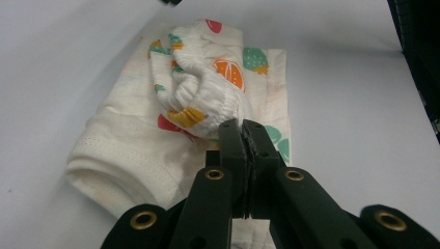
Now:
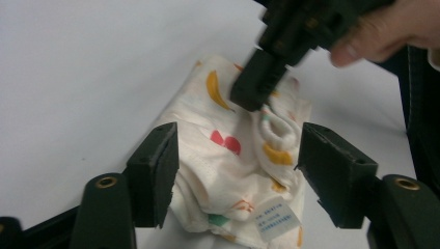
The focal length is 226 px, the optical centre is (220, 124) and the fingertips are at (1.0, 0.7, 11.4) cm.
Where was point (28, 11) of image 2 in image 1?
out of view
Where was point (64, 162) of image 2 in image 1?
out of view
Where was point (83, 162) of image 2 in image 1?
[10, 194]
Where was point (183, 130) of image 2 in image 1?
[116, 125]
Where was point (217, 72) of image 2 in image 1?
[160, 40]
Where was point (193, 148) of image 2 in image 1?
[131, 146]
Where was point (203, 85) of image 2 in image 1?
[144, 59]
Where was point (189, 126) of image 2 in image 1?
[125, 118]
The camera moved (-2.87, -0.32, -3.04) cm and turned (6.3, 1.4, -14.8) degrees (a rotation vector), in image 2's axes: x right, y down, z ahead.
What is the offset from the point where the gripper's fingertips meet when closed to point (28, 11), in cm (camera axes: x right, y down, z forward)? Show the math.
Match in image 1: out of view, so can't triangulate
Depth: about 20.7 cm
Right of the camera = (x - centre x) * depth / focal length = (28 - 220) * 20.7 / 226 = -17.6 cm
Down from the camera = (y - centre y) * depth / focal length = (11 - 124) * 20.7 / 226 = -10.3 cm
From the fingertips = (right, down, depth) - fingertips = (-17.6, -10.3, 20.7) - (1.0, 0.7, 11.4) = (-18.6, -11.0, 9.3) cm
Between the fingers? no
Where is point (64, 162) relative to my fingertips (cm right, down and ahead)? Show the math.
Match in image 1: out of view, so can't triangulate
Depth: about 13.4 cm
Right of the camera = (x - centre x) * depth / focal length = (64 - 220) * 13.4 / 226 = -9.2 cm
Down from the camera = (y - centre y) * depth / focal length = (162 - 124) * 13.4 / 226 = 2.3 cm
From the fingertips = (right, down, depth) - fingertips = (-9.2, 2.3, 13.4) - (1.0, 0.7, 11.4) = (-10.2, 1.6, 2.0) cm
Between the fingers? no
